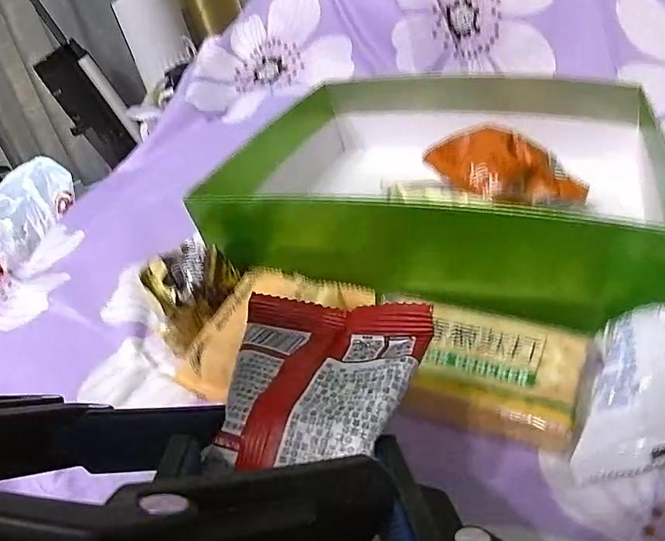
Can you estimate how far the surface at <8, 163> is from the surface at <315, 501>?
=> ~262.1 centimetres
Camera distance of the surface at <75, 170>?
=> ~187.2 centimetres
Give an estimate of the distance between the surface at <75, 170> and the surface at <605, 132>.
=> ~208.8 centimetres
camera distance: the surface at <605, 132> less than the surface at <583, 372>? True or false?
=> false
